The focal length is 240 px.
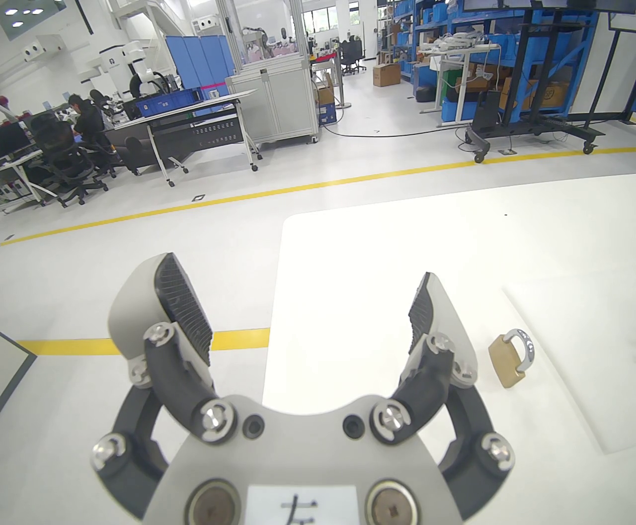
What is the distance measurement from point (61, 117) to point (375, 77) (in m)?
5.768

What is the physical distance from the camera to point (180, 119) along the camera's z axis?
2542 mm

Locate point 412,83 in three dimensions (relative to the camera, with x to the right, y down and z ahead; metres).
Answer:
(2.078, -3.584, 4.571)

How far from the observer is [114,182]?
3457mm

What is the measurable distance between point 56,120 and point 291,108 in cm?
322.2

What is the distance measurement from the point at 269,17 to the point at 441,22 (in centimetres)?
283.2

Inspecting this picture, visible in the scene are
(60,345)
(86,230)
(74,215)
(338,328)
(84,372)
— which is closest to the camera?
(338,328)

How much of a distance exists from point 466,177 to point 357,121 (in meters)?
2.010

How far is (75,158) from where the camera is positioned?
3.141 meters

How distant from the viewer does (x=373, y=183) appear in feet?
6.684

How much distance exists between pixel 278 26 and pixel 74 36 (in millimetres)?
4248

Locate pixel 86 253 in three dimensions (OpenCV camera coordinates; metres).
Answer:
(-2.102, -0.090, 2.134)

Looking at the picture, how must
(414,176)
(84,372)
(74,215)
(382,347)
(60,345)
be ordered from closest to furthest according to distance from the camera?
(382,347) → (84,372) → (60,345) → (414,176) → (74,215)

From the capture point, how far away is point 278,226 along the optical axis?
1824 mm

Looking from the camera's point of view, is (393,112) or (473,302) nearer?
(473,302)

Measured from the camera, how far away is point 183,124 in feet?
8.181

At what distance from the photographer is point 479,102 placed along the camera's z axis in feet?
6.296

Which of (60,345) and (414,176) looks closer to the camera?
(60,345)

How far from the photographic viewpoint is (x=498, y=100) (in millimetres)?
1886

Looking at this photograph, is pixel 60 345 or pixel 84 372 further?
pixel 60 345

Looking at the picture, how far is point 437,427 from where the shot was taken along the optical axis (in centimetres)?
22.0

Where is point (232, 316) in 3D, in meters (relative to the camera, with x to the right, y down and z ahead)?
(-0.424, 0.299, 1.310)

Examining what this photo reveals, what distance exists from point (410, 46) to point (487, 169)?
4.775 meters
